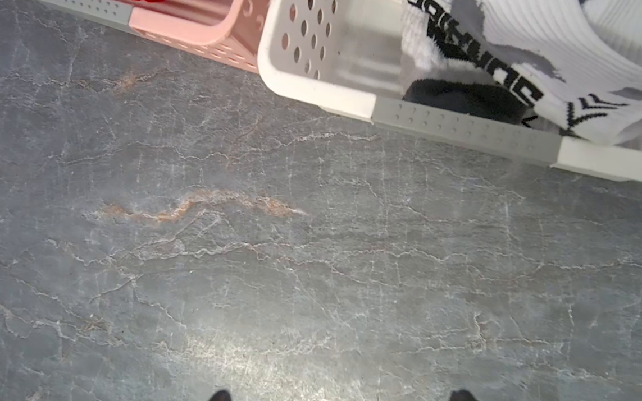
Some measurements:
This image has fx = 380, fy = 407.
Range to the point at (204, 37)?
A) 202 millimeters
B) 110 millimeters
A
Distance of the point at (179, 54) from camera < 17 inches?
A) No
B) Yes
B
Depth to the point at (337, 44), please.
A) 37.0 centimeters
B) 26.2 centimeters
B
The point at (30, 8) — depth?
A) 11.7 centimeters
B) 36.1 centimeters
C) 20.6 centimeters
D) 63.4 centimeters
B
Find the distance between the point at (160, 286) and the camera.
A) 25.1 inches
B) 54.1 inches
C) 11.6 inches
C
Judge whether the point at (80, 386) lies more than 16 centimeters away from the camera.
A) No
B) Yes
B
